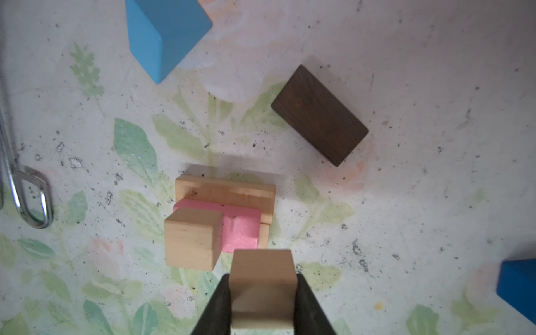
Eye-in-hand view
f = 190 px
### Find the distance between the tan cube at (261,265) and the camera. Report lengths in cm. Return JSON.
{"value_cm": 8.7}

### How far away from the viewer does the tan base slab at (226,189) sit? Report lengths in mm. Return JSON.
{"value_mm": 138}

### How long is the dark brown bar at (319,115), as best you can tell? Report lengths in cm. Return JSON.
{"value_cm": 5.9}

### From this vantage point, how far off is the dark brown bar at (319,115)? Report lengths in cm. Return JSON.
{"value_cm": 12.0}

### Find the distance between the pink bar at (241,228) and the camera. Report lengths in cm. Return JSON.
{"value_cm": 12.7}

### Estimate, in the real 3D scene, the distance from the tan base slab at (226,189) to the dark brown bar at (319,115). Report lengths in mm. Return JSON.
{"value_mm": 79}

